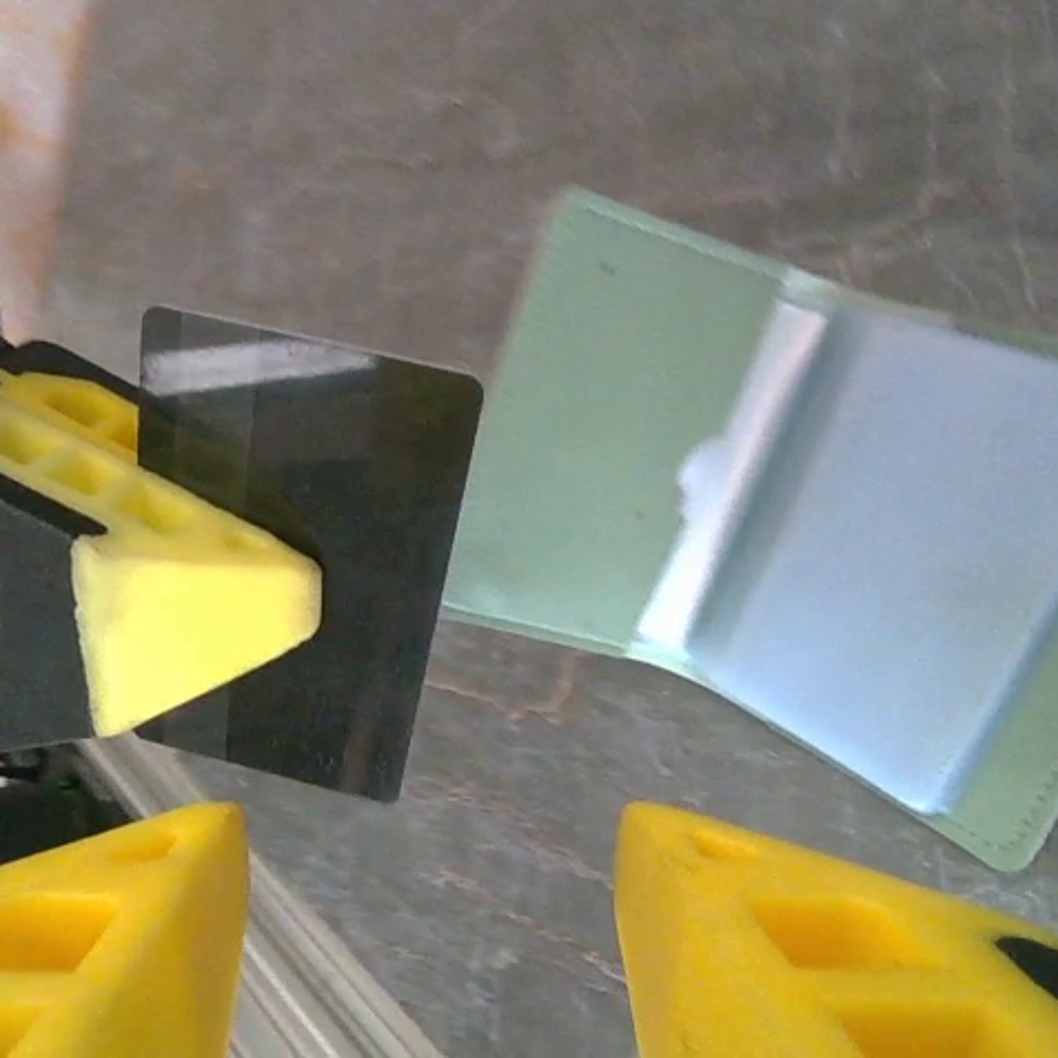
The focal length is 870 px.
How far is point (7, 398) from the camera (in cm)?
14.2
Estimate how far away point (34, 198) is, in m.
0.608
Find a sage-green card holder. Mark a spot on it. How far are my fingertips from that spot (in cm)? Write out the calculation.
Where the fingertips would meet: at (433, 844), depth ~ 9.3 cm
Sage-green card holder: at (768, 482), depth ~ 21.0 cm
Forward = object depth - fingertip depth = 21.0 - 9.3 = 11.7 cm
Right of the fingertips ~ 8.2 cm
Down from the fingertips ~ -4.4 cm
Straight-line distance = sqrt(forward**2 + right**2 + down**2) = sqrt(11.7**2 + 8.2**2 + (-4.4)**2) = 14.9 cm
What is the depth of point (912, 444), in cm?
18.8
